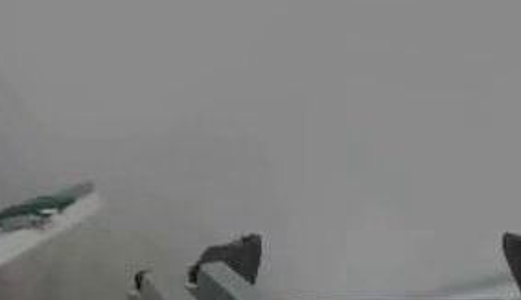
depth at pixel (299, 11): 63.6 centimetres
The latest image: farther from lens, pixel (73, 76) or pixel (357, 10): Pixel (73, 76)
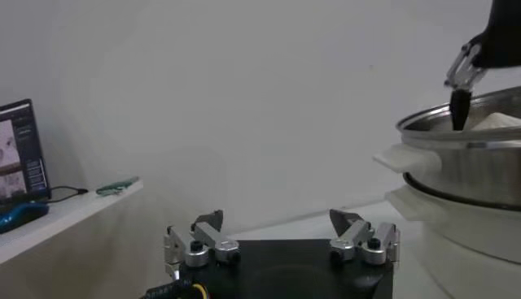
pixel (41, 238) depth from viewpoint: 36.6 centimetres
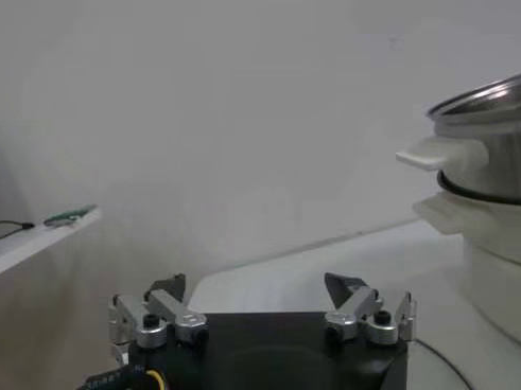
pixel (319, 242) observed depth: 70.0 centimetres
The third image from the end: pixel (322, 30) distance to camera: 63.2 centimetres
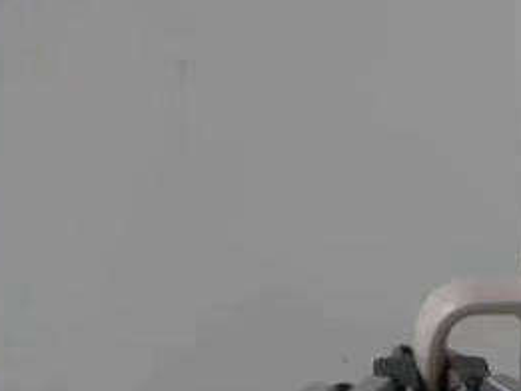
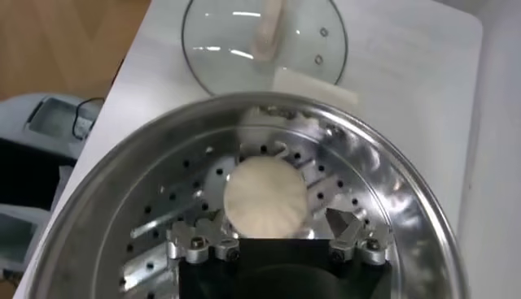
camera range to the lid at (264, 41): 40.5 centimetres
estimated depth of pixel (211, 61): 44.0 centimetres
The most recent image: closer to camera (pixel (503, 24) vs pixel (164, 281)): Pixel (164, 281)
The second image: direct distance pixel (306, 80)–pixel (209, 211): 42.4 centimetres
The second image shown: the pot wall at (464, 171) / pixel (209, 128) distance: 55.5 centimetres
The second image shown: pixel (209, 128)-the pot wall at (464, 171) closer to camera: The pot wall at (464, 171)
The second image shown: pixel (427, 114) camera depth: 42.1 centimetres
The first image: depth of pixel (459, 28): 58.6 centimetres
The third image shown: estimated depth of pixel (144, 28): 65.1 centimetres
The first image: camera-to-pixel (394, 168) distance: 63.6 centimetres
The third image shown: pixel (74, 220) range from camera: 52.3 centimetres
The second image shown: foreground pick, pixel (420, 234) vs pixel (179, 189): Pixel (420, 234)
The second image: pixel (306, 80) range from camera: 64.3 centimetres
